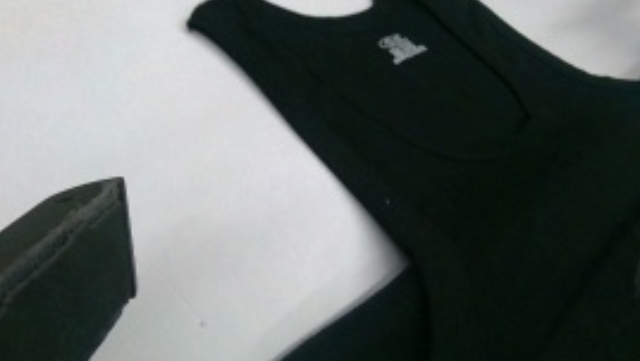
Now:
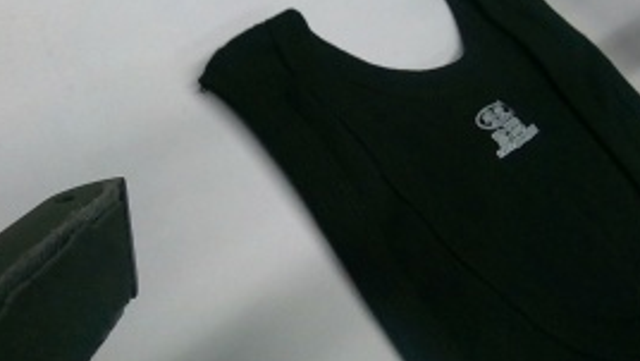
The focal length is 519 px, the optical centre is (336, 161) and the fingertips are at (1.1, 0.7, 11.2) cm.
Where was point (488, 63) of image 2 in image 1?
[390, 12]
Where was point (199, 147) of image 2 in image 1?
[190, 63]
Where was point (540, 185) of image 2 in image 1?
[424, 77]
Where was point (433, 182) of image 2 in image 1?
[344, 74]
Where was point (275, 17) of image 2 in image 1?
out of view
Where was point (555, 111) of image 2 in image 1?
[440, 37]
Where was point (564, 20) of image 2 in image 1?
out of view
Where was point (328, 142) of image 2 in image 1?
[271, 53]
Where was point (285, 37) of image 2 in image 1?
[242, 0]
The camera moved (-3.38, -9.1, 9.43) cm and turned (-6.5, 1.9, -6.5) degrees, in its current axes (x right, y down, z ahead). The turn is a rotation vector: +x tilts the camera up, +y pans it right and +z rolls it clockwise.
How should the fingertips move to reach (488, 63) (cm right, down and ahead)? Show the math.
Match in image 1: (390, 12)
Lens distortion: small
Corrected for the turn = (390, 12) rotated by (6.5, -1.9, 6.5) degrees = (395, -47)
Parallax in y = -47 - 63 = -110 px
Pixels from centre = -47 - 161 = -208 px
Depth = (focal length · move down - pixels from centre · move ahead) / parallax = (519 · (-9.1) - (-208) · 9.43) / (-110) = (-4722.9 - (-1961.44)) / (-110) = -2761.46 / (-110) = 25.1 cm
Right of the camera = (x - centre x) · depth / focal length = (488 - 336) · 25.1 / 519 = 7.4 cm
Down from the camera = (y - centre y) · depth / focal length = (63 - 161) · 25.1 / 519 = -4.7 cm
From the fingertips = (right, down, depth) - fingertips = (7.4, -4.7, 25.1) - (1.1, 0.7, 11.2) = (6.3, -5.4, 13.9) cm
Between the fingers? no
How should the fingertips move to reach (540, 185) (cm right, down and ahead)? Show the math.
Match in image 1: (424, 77)
Lens distortion: small
Corrected for the turn = (424, 77) rotated by (6.5, -1.9, 6.5) degrees = (421, 26)
Parallax in y = 26 - 185 = -159 px
Pixels from centre = 26 - 161 = -135 px
Depth = (focal length · move down - pixels from centre · move ahead) / parallax = (519 · (-9.1) - (-135) · 9.43) / (-159) = (-4722.9 - (-1273.05)) / (-159) = -3449.85 / (-159) = 21.7 cm
Right of the camera = (x - centre x) · depth / focal length = (540 - 336) · 21.7 / 519 = 8.5 cm
Down from the camera = (y - centre y) · depth / focal length = (185 - 161) · 21.7 / 519 = 1.0 cm
From the fingertips = (right, down, depth) - fingertips = (8.5, 1.0, 21.7) - (1.1, 0.7, 11.2) = (7.4, 0.3, 10.5) cm
Between the fingers? no
